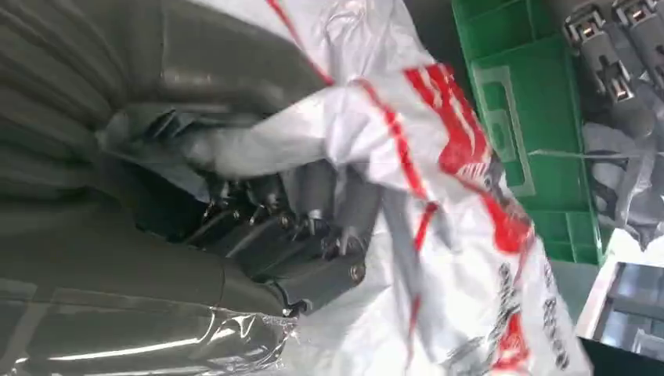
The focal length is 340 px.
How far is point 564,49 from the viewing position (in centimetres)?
25.7

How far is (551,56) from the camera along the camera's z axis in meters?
0.265

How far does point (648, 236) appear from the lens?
0.303 m

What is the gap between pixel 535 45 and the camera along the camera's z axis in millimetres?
268

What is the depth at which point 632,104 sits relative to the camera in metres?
0.251

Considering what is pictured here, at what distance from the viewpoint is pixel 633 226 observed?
0.305 metres

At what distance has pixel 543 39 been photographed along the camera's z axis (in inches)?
10.33
